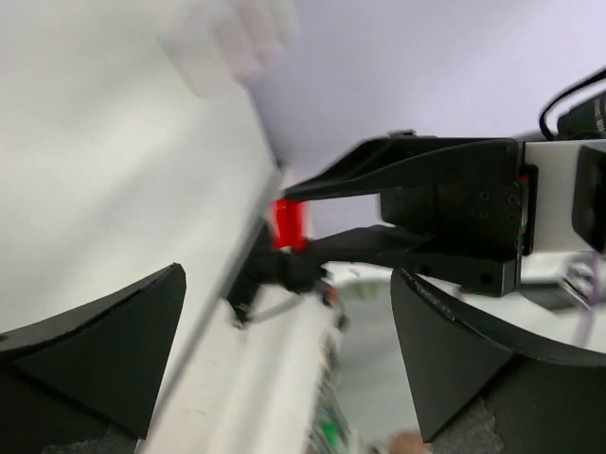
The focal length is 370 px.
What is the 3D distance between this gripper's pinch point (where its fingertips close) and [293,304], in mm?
681

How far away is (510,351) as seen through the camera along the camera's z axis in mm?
69

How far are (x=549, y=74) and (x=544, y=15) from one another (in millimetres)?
92

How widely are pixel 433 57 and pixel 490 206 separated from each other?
1.744ft

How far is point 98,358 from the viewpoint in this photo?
85 millimetres

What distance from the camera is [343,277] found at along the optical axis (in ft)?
1.940

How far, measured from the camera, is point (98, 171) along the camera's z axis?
1.232 ft

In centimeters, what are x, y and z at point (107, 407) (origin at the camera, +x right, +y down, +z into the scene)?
(-4.8, 4.4, 9.0)

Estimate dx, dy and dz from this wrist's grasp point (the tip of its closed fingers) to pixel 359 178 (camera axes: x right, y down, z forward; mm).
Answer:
(38, -46, 59)

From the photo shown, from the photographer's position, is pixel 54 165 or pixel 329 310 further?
pixel 329 310

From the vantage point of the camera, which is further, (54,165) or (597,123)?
(54,165)

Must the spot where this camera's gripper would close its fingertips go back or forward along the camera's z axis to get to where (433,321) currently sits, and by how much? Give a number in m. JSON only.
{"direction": "back", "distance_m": 0.046}

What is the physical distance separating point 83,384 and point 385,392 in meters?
1.210

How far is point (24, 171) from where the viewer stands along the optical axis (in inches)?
12.12

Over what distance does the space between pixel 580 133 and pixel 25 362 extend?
0.270 metres

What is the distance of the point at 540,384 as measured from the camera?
5.9 centimetres

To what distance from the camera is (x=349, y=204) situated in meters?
0.881

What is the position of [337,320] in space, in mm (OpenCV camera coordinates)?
(108, 274, 1119)

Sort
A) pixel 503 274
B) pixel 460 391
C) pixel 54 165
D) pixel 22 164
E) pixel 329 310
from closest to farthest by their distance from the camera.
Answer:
pixel 460 391
pixel 503 274
pixel 22 164
pixel 54 165
pixel 329 310

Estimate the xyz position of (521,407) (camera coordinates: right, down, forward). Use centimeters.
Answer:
(3.8, 3.1, 6.3)

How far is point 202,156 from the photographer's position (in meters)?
0.543

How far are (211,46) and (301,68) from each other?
0.255 m

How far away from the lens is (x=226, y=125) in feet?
2.002

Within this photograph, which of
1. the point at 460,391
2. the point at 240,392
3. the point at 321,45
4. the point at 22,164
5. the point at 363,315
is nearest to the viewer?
the point at 460,391

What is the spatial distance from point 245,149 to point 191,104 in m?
0.155

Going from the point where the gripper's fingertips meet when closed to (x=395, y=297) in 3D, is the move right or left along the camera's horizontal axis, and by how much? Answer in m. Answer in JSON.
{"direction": "right", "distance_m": 0.042}
